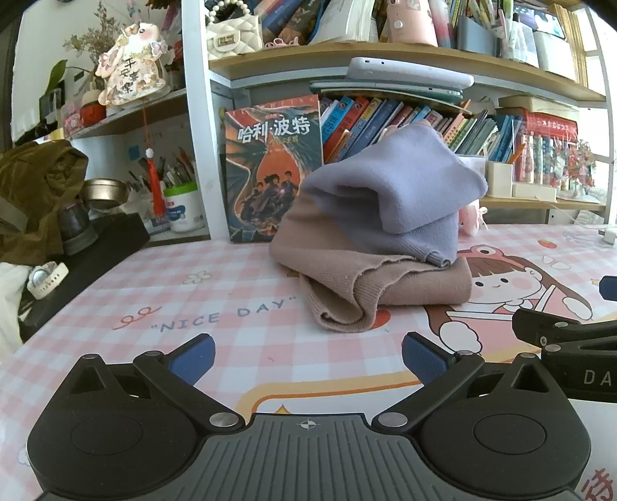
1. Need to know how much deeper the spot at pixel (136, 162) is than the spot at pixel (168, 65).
0.303 m
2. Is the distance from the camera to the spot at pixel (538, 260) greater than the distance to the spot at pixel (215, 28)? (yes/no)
no
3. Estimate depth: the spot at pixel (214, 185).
0.470 m
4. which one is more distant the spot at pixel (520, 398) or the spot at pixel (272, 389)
the spot at pixel (272, 389)
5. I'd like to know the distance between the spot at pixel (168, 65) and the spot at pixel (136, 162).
0.401 m
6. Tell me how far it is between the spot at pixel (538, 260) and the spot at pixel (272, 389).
0.378 m
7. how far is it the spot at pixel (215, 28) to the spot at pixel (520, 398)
0.602 m
